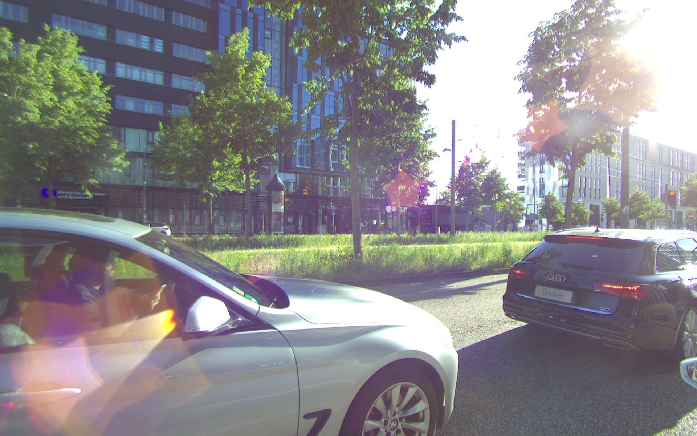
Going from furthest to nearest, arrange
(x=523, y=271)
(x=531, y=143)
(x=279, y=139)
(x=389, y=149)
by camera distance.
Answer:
(x=389, y=149)
(x=279, y=139)
(x=531, y=143)
(x=523, y=271)

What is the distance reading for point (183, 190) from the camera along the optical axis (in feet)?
133

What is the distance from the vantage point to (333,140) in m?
8.71

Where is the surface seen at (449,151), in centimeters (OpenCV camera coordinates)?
(742, -496, 2686)

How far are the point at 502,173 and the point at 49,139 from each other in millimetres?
28459

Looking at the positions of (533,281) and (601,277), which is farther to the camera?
(533,281)

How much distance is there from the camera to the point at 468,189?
41873 millimetres

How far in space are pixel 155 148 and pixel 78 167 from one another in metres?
4.88

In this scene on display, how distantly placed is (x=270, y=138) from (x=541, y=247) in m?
16.1

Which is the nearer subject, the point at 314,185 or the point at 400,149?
the point at 400,149

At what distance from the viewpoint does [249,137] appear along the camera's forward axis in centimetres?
1816

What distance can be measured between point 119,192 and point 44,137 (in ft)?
77.1

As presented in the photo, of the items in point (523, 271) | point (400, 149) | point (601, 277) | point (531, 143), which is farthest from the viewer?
point (400, 149)

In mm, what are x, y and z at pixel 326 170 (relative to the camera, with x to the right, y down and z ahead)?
(-3294, -6503, 48110)

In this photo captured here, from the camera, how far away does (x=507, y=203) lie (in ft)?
161

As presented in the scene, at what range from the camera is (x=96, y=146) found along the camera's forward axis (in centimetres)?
2365

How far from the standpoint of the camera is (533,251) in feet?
15.3

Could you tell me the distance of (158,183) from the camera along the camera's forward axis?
128ft

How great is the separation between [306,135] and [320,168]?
38.1 metres

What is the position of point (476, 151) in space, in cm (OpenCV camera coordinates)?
(1522, -807, 4344)

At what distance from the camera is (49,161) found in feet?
78.5

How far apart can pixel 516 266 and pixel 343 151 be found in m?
5.60

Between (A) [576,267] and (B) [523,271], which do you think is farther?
(B) [523,271]
